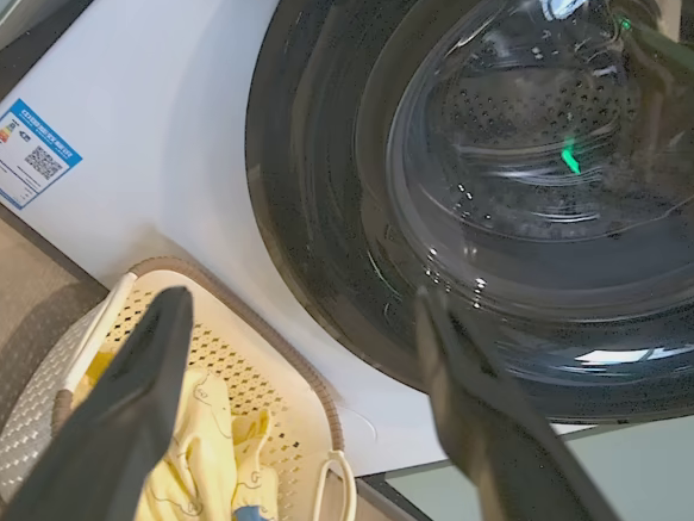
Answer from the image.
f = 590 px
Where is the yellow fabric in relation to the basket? The yellow fabric is in the basket.
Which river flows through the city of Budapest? The Danube
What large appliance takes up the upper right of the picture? A washing machine
Camera-to-spot at (169, 193) range? 47.9 cm.
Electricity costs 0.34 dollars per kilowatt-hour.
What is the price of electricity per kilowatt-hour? 0.34 dollars
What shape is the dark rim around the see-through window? Round
